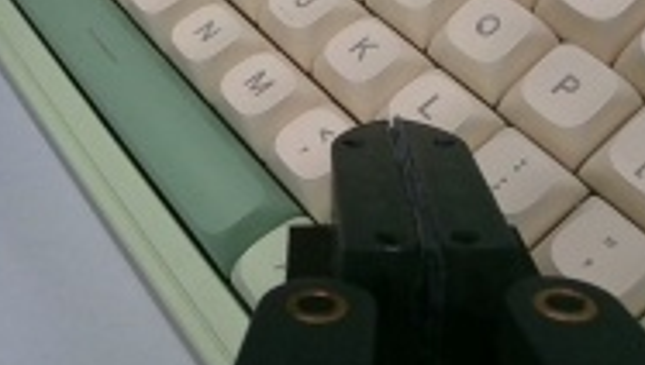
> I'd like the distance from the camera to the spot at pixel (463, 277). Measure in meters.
About 0.074 m from the camera.
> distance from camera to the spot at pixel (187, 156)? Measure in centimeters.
Approximately 14.2 cm.
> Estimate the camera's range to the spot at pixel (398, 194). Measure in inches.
3.3 in or so.
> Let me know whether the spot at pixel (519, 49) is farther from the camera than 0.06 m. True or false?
True.
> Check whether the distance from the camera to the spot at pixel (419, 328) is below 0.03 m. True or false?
False.
